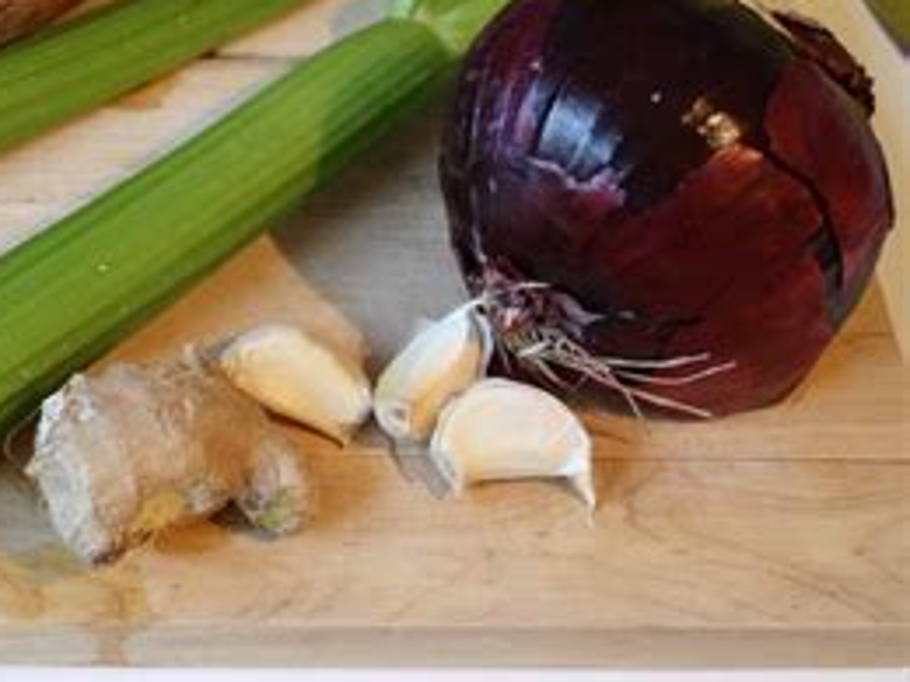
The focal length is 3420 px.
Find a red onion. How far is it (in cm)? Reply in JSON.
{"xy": [663, 190], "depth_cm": 69.1}
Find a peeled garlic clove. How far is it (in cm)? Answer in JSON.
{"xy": [512, 438], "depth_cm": 70.2}
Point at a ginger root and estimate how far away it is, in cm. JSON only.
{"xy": [159, 456], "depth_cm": 67.7}
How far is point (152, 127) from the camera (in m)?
0.790
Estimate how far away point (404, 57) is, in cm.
78.6
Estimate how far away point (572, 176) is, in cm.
70.0
